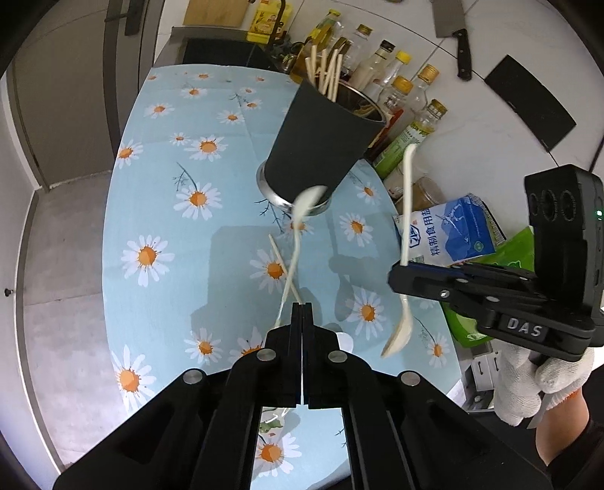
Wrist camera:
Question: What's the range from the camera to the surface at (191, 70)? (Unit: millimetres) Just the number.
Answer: 409

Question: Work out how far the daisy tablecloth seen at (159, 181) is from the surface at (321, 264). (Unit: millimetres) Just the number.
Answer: 243

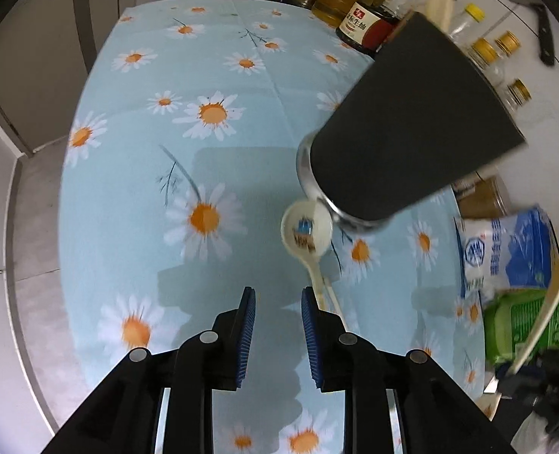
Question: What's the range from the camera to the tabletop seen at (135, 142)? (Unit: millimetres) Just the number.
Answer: 167

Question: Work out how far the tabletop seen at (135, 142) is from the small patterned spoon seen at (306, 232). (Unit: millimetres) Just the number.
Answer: 167

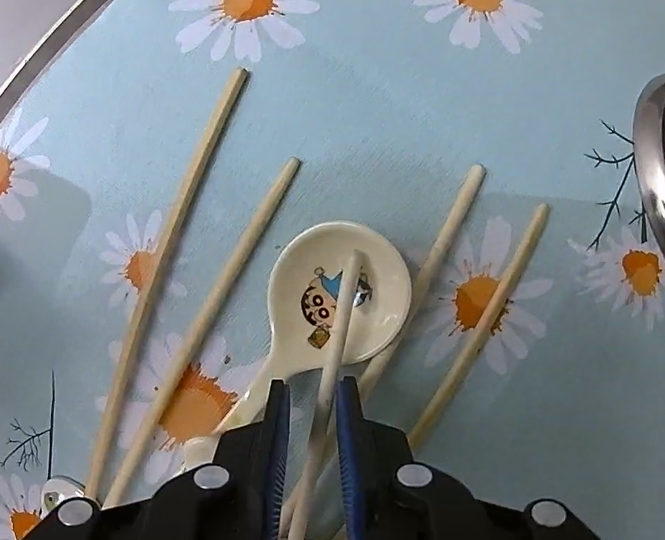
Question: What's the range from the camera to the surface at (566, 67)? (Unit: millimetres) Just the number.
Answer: 155

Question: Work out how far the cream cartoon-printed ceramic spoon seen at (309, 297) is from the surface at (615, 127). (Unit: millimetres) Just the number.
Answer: 147

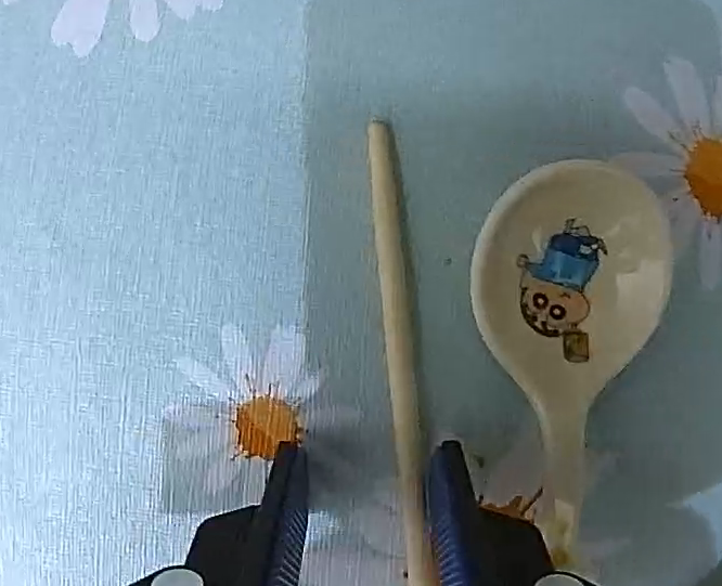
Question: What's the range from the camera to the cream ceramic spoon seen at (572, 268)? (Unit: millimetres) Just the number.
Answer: 133

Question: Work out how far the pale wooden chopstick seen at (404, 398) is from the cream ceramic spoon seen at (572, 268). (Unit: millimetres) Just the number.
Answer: 43

